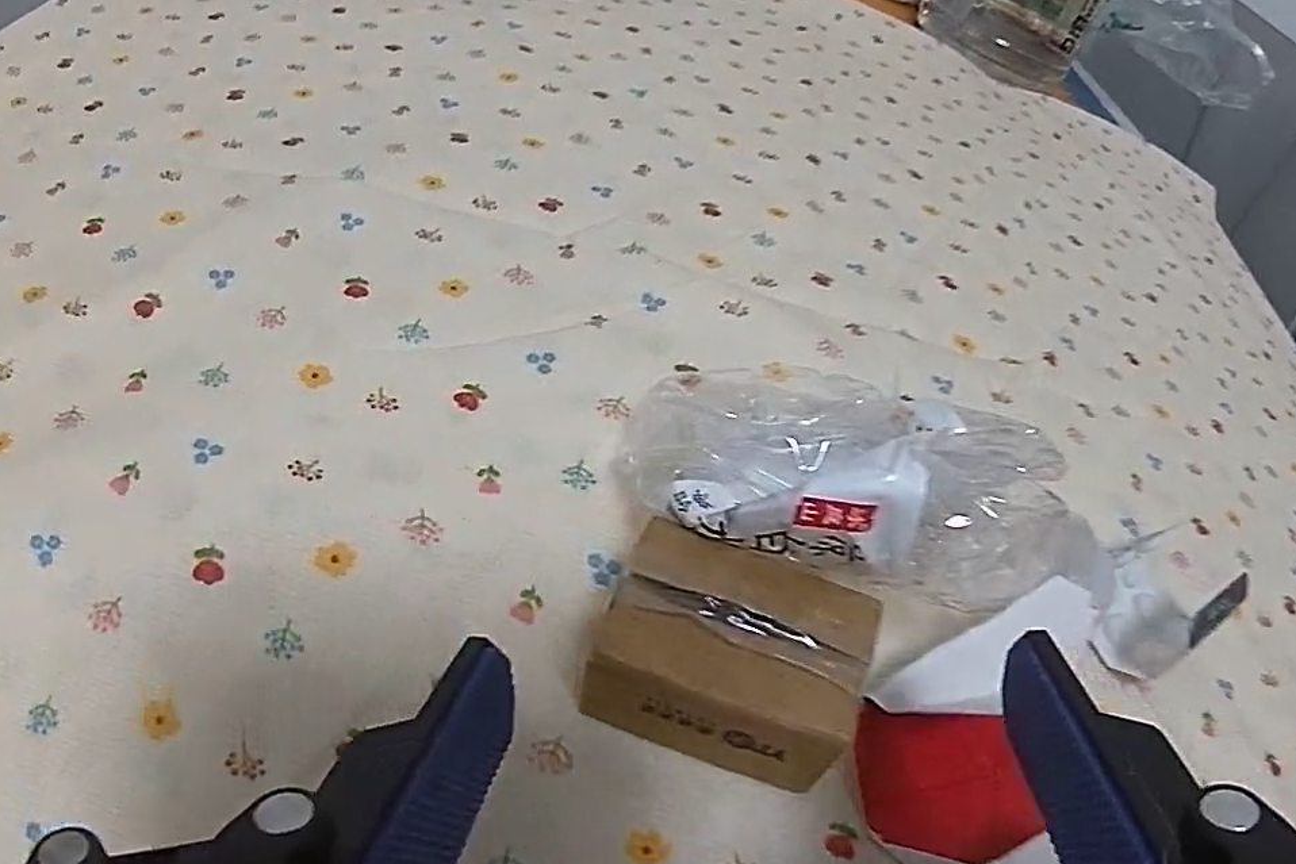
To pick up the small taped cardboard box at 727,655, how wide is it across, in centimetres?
Probably around 4.5cm.
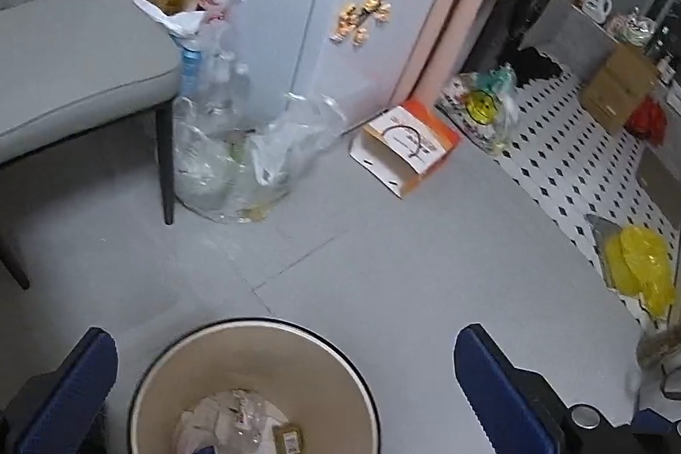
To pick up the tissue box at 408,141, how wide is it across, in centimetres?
Probably around 21.6cm.
